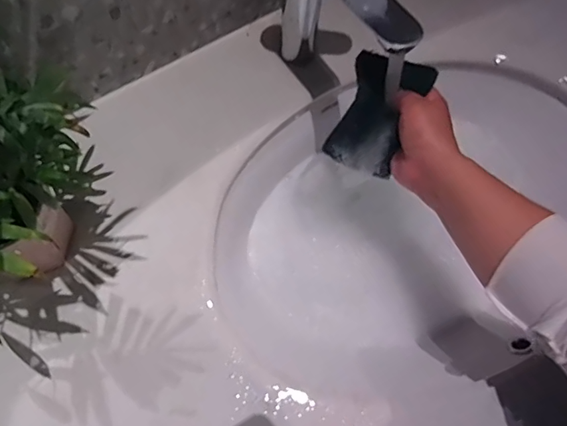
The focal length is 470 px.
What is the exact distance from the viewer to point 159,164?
56.5cm

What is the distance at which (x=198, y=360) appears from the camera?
0.472 m

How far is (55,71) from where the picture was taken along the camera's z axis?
1.736ft

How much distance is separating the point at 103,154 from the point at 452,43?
1.609ft

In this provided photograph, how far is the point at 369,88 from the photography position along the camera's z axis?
515 millimetres

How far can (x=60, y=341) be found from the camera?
0.474 meters

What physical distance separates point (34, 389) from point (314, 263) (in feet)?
1.173

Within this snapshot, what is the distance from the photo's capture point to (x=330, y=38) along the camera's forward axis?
0.654 m

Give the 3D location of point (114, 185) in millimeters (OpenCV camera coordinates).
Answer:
(-200, -31, 551)

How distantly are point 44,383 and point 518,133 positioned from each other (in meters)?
0.713

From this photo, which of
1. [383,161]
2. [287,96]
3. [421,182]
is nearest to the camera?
[421,182]

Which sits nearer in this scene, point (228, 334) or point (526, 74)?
point (228, 334)

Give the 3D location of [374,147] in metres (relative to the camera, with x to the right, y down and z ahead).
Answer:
(0.096, -0.069, 0.526)

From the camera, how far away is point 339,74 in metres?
0.635

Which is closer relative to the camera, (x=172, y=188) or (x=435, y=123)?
(x=435, y=123)

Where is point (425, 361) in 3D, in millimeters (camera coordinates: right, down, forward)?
(166, 175, 554)

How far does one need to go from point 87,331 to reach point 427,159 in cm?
38.6

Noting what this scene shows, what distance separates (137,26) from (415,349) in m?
0.502

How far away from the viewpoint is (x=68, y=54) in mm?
526

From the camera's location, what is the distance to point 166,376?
18.19 inches

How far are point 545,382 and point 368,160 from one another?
0.284m

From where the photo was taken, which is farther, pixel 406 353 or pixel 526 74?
pixel 526 74

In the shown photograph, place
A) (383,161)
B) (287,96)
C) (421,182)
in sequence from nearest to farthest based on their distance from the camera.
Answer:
(421,182)
(383,161)
(287,96)
